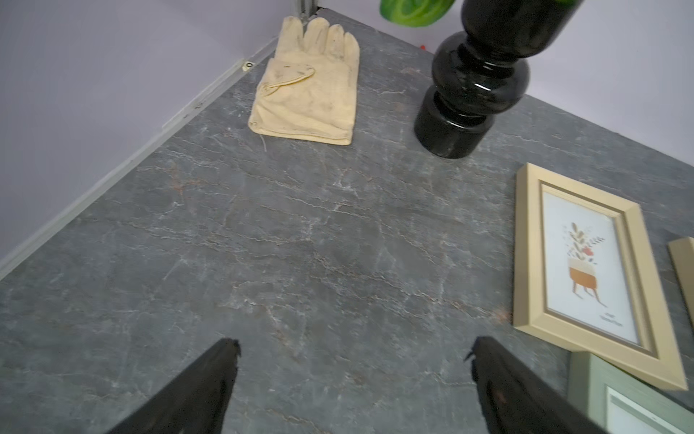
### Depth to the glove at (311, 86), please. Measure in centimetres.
34

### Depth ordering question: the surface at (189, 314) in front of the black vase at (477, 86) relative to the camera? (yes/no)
Yes.

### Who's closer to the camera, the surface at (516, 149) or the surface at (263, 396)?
surface at (263, 396)

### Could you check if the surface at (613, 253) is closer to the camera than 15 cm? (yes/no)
No.

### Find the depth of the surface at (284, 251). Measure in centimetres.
24

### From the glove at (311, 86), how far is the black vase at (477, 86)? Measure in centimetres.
21

